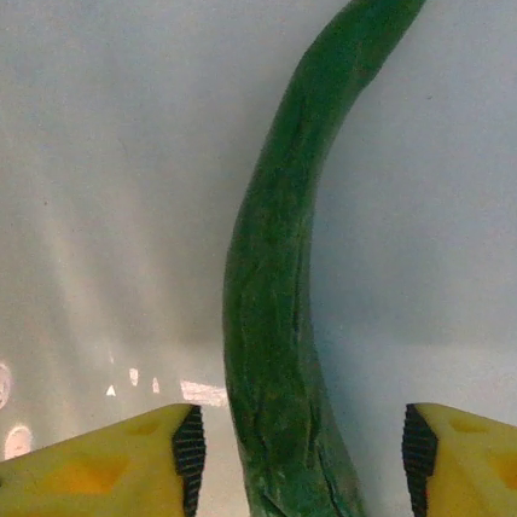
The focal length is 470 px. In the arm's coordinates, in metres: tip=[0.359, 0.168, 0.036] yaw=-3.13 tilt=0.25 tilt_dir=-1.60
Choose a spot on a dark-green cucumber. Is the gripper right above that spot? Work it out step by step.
Dark-green cucumber: at (284, 285)
Going straight down, the gripper lands at: (303, 428)
Offset right in the picture ≈ -0.004 m
Offset up in the picture ≈ 0.028 m
Picture right, in the arm's axes = (cos(yaw), sin(yaw)) = (cos(-3.13), sin(-3.13)) = (-1.000, -0.012)
Picture up, in the arm's axes = (-sin(yaw), cos(yaw)) = (0.012, -1.000)
Move = offset right * picture right + offset up * picture up = -0.004 * (-1.000, -0.012) + 0.028 * (0.012, -1.000) = (0.004, -0.028) m
Target = tip + move = (0.359, 0.168) + (0.004, -0.028) = (0.363, 0.140) m
Distance to move = sqrt(0.004^2 + (-0.028)^2) = 0.028 m
Lined up (within 0.02 m)? 0.028 >= 0.02, so no
